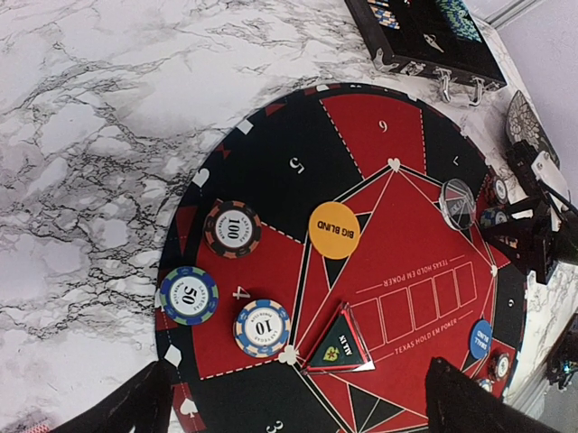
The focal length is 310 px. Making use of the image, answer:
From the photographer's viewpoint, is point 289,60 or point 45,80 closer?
point 45,80

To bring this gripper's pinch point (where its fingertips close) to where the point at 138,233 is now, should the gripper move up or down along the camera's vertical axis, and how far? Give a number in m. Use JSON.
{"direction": "up", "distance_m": 0.045}

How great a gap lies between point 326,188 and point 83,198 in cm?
19.9

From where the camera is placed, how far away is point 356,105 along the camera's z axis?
294 millimetres

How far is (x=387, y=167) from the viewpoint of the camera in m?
0.294

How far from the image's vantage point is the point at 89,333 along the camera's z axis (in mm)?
175

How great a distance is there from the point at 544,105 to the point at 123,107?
0.806 metres

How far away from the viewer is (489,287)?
330mm

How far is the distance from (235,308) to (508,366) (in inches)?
14.37

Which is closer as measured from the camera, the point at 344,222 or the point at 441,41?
the point at 344,222

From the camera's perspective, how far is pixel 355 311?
252 mm

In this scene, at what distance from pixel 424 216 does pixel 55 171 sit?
342mm

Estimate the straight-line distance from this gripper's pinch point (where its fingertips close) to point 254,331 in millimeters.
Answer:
118

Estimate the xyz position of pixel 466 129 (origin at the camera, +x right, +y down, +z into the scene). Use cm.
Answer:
(24.3, -13.2, 37.2)

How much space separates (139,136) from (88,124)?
0.046 meters

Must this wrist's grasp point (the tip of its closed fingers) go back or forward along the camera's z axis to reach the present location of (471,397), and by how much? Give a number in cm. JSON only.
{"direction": "back", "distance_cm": 3.0}

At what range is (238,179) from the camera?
0.769 ft

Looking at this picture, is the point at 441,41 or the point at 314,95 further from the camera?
the point at 441,41

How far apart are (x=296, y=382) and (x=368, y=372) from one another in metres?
0.069

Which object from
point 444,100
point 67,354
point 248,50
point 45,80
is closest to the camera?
point 67,354

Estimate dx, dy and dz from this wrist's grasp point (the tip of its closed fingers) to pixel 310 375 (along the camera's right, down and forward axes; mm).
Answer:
(12, 71, 134)

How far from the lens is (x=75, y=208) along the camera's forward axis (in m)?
0.185

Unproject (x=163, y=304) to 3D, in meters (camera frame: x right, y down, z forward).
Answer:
(-0.088, 0.054, 0.186)

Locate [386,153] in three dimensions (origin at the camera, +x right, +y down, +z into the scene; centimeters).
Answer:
(9.3, -7.0, 29.6)

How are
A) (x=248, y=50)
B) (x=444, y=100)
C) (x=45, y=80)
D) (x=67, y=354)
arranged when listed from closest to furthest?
(x=67, y=354) → (x=45, y=80) → (x=248, y=50) → (x=444, y=100)

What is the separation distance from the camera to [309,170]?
0.259 metres

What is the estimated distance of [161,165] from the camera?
21.6cm
